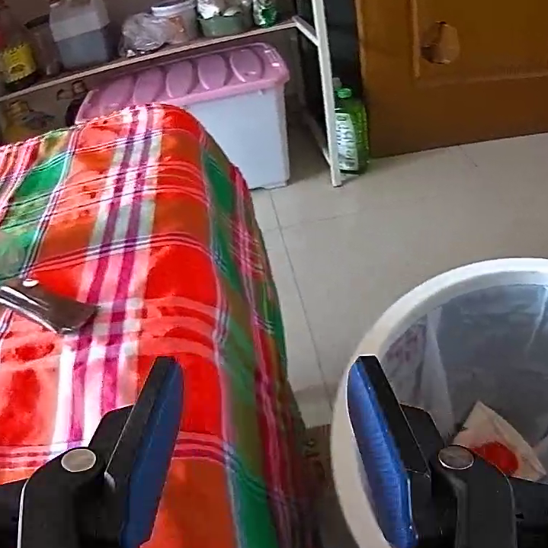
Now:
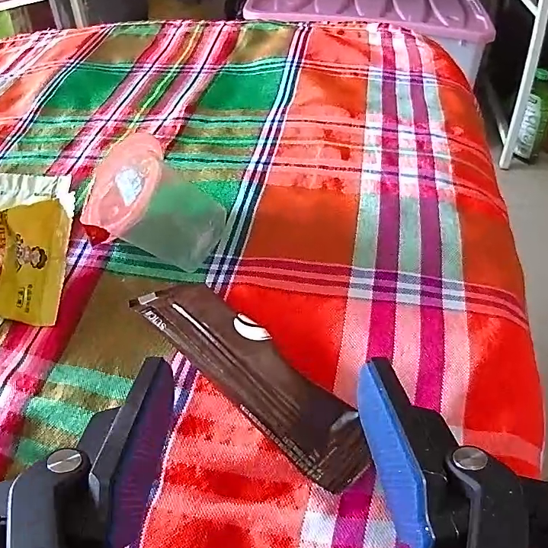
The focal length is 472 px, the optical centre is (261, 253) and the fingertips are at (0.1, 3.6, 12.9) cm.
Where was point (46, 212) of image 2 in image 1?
out of view
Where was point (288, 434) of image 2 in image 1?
[50, 319]
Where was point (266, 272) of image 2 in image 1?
[46, 264]
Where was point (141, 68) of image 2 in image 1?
out of view
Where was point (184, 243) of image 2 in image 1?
[5, 263]
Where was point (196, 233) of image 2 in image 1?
[15, 259]
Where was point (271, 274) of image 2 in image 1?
[48, 264]
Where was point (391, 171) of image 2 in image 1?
[117, 195]
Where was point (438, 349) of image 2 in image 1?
[130, 268]
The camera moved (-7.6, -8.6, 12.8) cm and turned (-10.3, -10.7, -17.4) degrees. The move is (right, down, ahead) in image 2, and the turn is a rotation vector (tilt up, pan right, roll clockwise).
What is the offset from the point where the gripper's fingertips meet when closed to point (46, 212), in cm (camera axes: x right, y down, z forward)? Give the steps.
In image 1: out of view, so can't triangulate
Depth ≈ 17.2 cm
Right of the camera ≈ -8.5 cm
Down from the camera ≈ -1.6 cm
Offset = (right, down, depth) - fingertips = (-8.5, -1.6, 17.2) - (0.1, 3.6, 12.9) = (-8.6, -5.2, 4.3) cm
Between the fingers? no
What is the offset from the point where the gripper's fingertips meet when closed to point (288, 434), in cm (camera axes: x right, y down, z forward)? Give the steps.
In image 1: (50, 319)
Lens distortion: large, but it has little effect on this depth
With the camera's turn undone = (50, 319) rotated by (10.3, 10.7, 17.4) degrees = (150, 184)
Disparity in y = 184 - 434 = -250 px
Pixels from centre = 184 - 253 = -69 px
Depth = (focal length × move down - pixels from centre × move ahead) / disparity = (472 × (-8.6) - (-69) × 12.8) / (-250) = (-4059.2 - (-883.2)) / (-250) = -3176 / (-250) = 12.7 cm
Right of the camera ≈ 0.8 cm
Down from the camera ≈ 5.2 cm
Offset = (right, down, depth) - fingertips = (0.8, 5.2, 12.7) - (0.1, 3.6, 12.9) = (0.7, 1.6, -0.2) cm
Between the fingers? maybe
